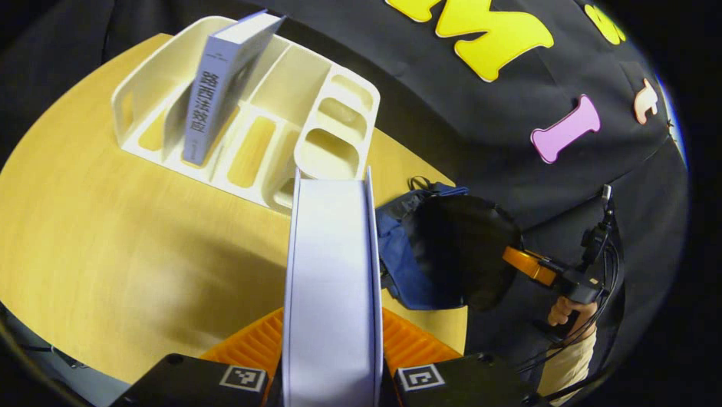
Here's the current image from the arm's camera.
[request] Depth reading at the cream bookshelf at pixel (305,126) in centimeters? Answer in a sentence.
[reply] I'd estimate 28.1 cm.
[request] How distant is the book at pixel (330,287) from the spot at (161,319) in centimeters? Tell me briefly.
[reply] Around 26.4 cm.
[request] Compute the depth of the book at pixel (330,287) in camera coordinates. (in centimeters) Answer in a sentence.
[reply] I'd estimate 10.1 cm.
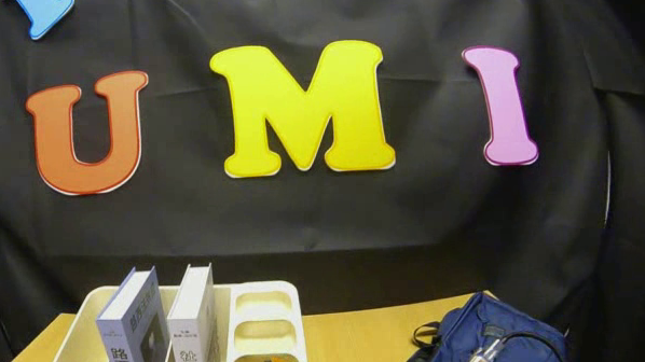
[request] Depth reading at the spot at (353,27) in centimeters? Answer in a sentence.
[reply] I'd estimate 59.8 cm.
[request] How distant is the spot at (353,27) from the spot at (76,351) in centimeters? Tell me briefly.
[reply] Around 77.8 cm.
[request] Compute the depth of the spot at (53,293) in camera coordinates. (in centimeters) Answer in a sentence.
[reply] I'd estimate 57.1 cm.
